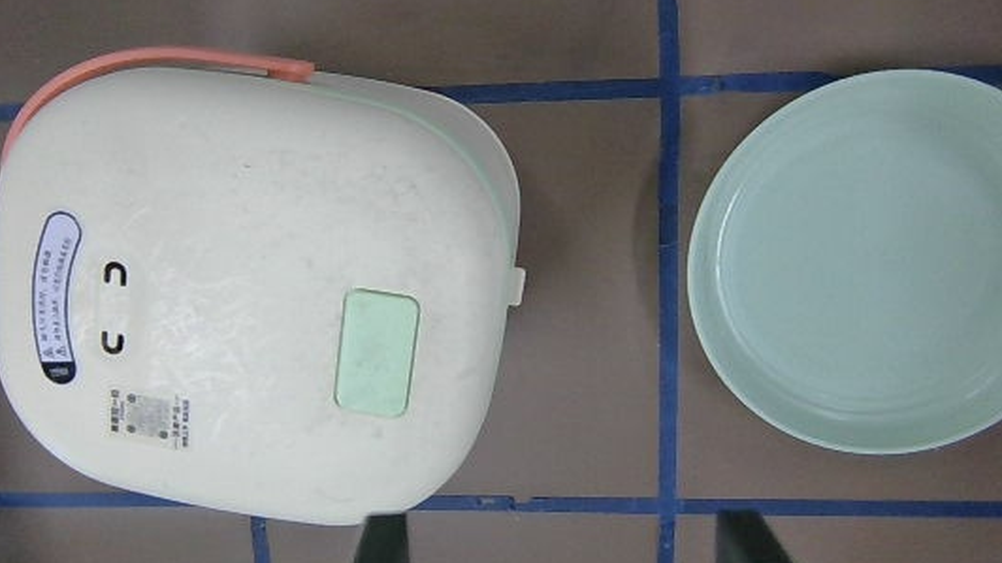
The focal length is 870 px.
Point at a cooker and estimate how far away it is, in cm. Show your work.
Position in the image: (258, 300)
Endpoints: (215, 510), (290, 58)
Span in the image = sqrt((290 - 215)**2 + (510 - 58)**2) = 458 px
Physical span ~ 17.1 cm
Distance from the camera = focal length * physical span / span in the image = 870 * 17.1 / 458 = 32.5 cm
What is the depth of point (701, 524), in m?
0.503
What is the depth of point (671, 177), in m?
0.461
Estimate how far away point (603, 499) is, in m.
0.506
